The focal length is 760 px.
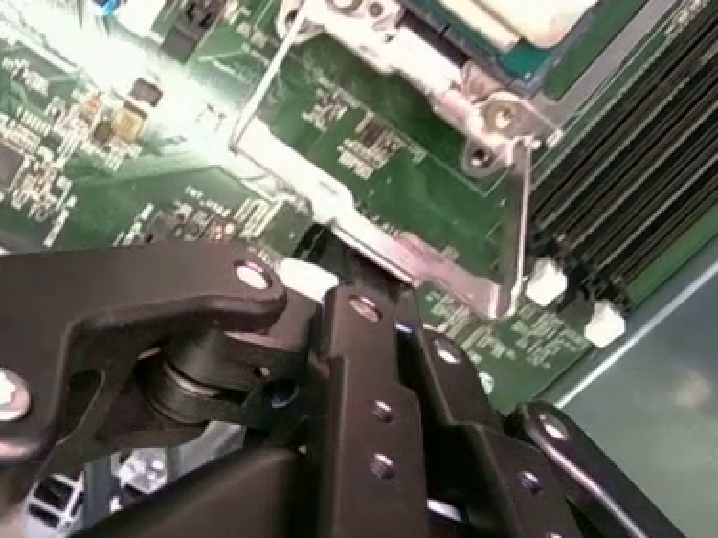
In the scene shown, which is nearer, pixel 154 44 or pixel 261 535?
pixel 261 535

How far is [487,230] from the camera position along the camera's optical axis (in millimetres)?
204

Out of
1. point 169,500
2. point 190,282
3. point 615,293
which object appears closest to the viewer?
point 169,500

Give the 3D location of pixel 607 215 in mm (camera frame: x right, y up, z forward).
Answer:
(63, 13, 199)

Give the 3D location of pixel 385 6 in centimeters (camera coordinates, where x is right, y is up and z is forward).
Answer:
(0.6, 5.9, 17.4)

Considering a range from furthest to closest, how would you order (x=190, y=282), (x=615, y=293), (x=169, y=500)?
(x=615, y=293)
(x=190, y=282)
(x=169, y=500)

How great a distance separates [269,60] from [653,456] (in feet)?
0.461

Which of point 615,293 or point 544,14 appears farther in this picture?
point 615,293

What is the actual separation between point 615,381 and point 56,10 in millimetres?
171

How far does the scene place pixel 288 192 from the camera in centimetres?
20.0

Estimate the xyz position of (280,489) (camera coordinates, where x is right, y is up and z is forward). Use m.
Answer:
(-0.009, -0.025, 0.085)

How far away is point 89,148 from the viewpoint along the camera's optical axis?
193 millimetres

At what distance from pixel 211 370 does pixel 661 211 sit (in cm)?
13.5

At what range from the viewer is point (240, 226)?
8.00 inches

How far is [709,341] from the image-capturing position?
0.626 feet

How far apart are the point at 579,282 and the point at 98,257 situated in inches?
5.20

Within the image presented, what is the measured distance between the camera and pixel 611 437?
0.671 ft

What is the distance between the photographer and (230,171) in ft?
0.643

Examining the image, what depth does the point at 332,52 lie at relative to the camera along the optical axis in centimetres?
18.3

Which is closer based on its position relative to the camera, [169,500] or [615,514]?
[169,500]

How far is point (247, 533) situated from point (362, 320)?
51 millimetres

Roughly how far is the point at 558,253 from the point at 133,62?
0.379 ft

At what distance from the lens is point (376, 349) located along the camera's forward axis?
115 millimetres
